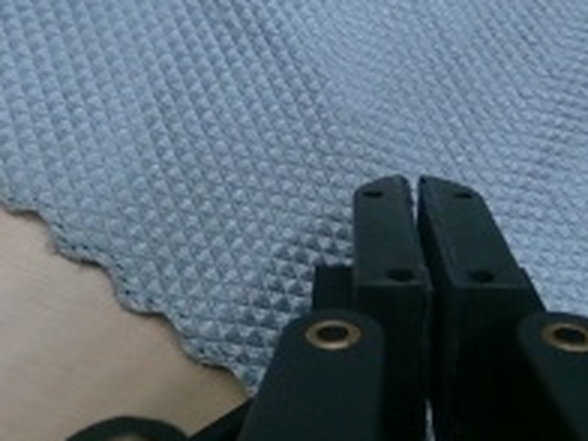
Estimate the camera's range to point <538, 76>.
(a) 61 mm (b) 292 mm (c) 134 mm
(c)

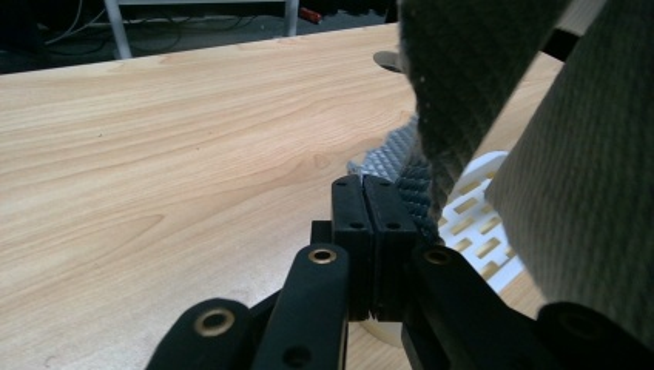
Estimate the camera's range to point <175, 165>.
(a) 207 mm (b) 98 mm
(a)

